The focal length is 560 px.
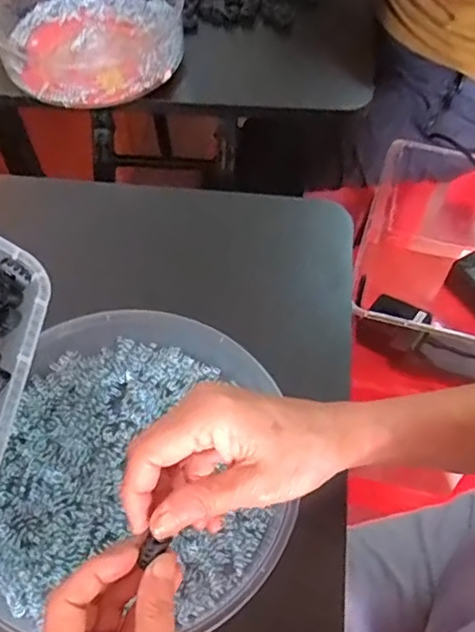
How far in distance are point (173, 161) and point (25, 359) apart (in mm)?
515

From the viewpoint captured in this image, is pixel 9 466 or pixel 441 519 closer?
pixel 9 466

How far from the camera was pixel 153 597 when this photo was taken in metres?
0.259

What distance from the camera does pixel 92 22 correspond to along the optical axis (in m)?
0.680

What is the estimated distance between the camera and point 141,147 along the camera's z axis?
2.631 ft

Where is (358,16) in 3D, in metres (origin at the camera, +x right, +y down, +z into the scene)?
(0.174, -0.418, 0.867)

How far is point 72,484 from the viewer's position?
376 millimetres

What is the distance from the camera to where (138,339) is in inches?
17.23

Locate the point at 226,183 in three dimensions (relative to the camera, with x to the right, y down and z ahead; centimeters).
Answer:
(-1.5, -18.1, 83.9)

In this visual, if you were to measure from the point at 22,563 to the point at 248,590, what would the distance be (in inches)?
5.74

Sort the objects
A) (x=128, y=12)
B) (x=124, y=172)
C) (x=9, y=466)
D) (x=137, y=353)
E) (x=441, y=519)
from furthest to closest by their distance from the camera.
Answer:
(x=124, y=172)
(x=128, y=12)
(x=441, y=519)
(x=137, y=353)
(x=9, y=466)

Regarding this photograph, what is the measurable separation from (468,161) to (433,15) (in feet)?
0.666

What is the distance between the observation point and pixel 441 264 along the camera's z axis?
898 mm

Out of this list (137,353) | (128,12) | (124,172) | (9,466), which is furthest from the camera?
(124,172)

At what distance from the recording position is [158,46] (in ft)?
2.104

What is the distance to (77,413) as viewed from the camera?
0.405 m

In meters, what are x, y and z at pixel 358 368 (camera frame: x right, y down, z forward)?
(0.168, 0.079, 0.777)

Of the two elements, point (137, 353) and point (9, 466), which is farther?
point (137, 353)

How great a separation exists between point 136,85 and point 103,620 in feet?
1.717

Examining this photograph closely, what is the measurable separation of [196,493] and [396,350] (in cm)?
53.8

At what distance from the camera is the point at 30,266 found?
38.7 cm

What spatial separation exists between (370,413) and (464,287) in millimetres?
597
